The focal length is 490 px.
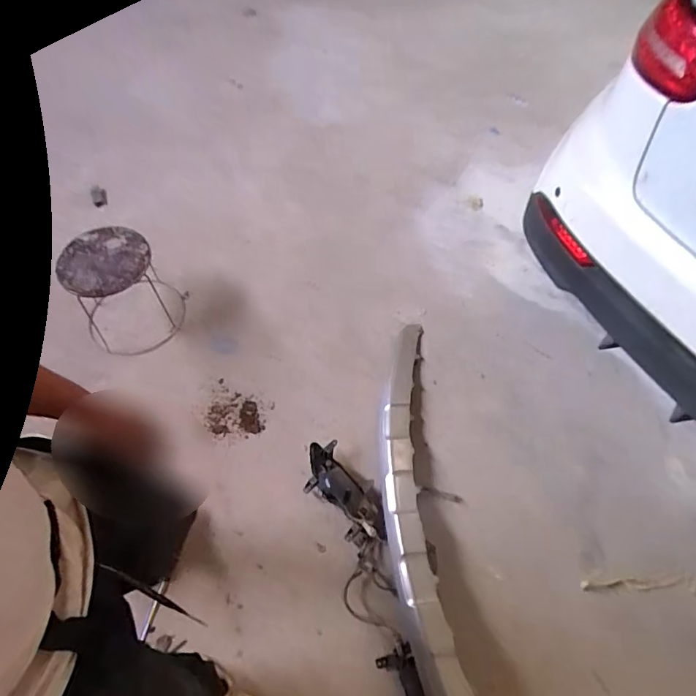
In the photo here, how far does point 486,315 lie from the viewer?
1970 millimetres

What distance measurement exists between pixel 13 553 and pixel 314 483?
1.13m

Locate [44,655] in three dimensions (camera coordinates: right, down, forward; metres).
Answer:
(-0.286, 0.290, 0.463)

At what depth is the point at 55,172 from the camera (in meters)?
2.21

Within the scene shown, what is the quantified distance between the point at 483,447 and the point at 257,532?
0.81 metres

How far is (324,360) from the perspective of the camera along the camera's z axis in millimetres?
1770

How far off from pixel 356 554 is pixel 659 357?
0.95 metres

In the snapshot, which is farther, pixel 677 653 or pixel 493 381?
pixel 493 381

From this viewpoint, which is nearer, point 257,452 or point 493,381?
point 257,452

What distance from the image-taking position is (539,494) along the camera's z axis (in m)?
1.56

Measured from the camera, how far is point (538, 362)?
1814mm

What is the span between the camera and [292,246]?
2.08m

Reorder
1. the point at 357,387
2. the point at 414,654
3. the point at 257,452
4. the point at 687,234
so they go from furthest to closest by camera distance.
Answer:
the point at 357,387
the point at 257,452
the point at 414,654
the point at 687,234

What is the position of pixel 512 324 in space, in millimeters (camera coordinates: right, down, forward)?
(648, -94, 1938)

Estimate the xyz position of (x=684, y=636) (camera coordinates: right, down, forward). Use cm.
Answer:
(85.3, 73.1, 124.5)

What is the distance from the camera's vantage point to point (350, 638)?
4.063ft

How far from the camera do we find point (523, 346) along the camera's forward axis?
6.138ft

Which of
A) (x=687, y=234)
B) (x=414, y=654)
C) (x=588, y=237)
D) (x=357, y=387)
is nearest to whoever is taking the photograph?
(x=687, y=234)

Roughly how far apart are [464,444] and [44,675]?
56.58 inches

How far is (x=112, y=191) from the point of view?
2.23 m

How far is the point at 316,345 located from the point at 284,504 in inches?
23.24

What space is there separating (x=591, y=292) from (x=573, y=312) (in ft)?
1.80

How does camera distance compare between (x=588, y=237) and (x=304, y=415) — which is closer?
(x=588, y=237)
